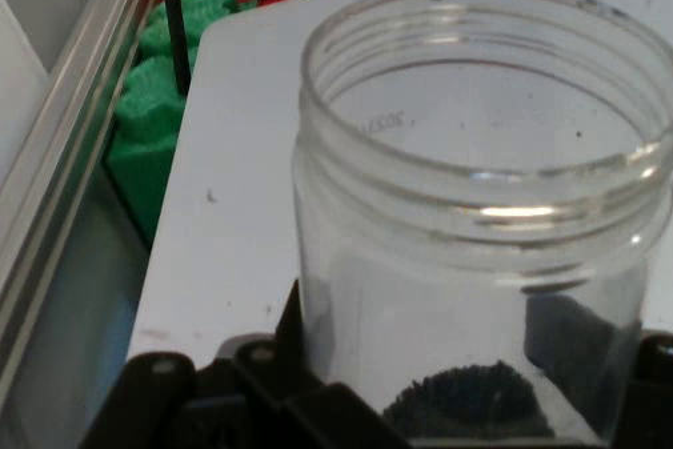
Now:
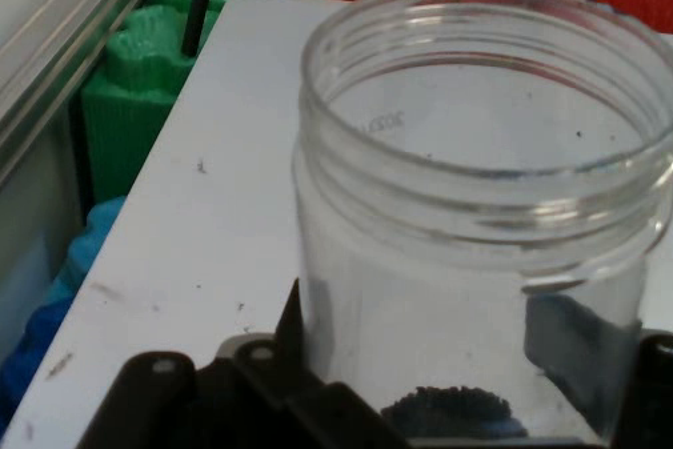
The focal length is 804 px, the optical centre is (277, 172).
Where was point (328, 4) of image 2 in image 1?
[292, 3]
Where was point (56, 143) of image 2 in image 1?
[108, 209]
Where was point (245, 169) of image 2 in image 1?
[249, 183]
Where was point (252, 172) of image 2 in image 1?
[255, 184]
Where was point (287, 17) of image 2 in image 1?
[258, 29]
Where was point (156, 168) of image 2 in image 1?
[172, 209]
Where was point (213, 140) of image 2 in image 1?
[216, 167]
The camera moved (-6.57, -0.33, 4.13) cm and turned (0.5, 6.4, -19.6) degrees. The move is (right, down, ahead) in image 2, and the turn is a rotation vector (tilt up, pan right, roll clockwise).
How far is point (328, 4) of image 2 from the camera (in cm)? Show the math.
Same point in image 1: (292, 3)
Lens distortion: small
Corrected for the turn = (292, 3) rotated by (-0.5, -6.4, 19.6) degrees = (258, 10)
Shift in x = 258 - 328 = -70 px
Pixels from centre = 258 - 277 = -19 px
Depth = (focal length * move right - pixels from centre * move ahead) / shift = (804 * (-6.57) - (-19) * 4.13) / (-70) = (-5282.28 - (-78.47)) / (-70) = -5203.81 / (-70) = 74.3 cm
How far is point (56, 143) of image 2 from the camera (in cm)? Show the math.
Same point in image 1: (108, 209)
Lens distortion: small
Corrected for the turn = (108, 209) rotated by (-0.5, -6.4, 19.6) degrees = (9, 141)
Shift in x = 9 - 56 = -47 px
Pixels from centre = 9 - 277 = -268 px
Depth = (focal length * move right - pixels from centre * move ahead) / shift = (804 * (-6.57) - (-268) * 4.13) / (-47) = (-5282.28 - (-1106.84)) / (-47) = -4175.44 / (-47) = 88.8 cm
